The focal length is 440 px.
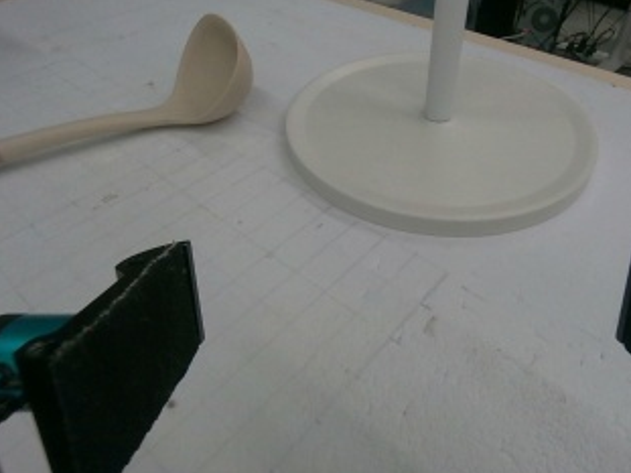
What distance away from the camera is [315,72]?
37.5cm

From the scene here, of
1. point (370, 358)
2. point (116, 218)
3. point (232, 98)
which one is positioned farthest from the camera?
point (232, 98)

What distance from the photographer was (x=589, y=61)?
5.621 ft

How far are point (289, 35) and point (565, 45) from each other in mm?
1820

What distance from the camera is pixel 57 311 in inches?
8.38

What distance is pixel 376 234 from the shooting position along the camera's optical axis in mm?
232

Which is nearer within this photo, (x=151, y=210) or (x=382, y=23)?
(x=151, y=210)

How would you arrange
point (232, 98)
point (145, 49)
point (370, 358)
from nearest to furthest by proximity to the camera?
point (370, 358) < point (232, 98) < point (145, 49)

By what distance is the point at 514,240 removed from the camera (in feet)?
0.725

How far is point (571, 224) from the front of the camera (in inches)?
8.91

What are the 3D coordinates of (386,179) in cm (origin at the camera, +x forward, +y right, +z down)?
(24.7, 4.0, -3.2)

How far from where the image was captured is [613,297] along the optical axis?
0.626 ft

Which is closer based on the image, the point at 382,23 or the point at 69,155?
the point at 69,155

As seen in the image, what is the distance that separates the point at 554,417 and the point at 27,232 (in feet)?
0.893

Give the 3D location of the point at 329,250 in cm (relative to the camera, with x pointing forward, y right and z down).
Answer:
(22.7, 0.8, 0.7)

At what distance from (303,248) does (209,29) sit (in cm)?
18.4

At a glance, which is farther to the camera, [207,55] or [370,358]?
[207,55]

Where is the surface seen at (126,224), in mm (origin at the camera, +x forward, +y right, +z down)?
(253, -102, -7)

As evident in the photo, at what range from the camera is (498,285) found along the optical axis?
20.2cm

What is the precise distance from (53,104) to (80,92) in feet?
0.074

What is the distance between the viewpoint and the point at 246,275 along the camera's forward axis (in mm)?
219

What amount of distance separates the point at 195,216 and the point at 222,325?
78 mm

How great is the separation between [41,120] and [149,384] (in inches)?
13.12
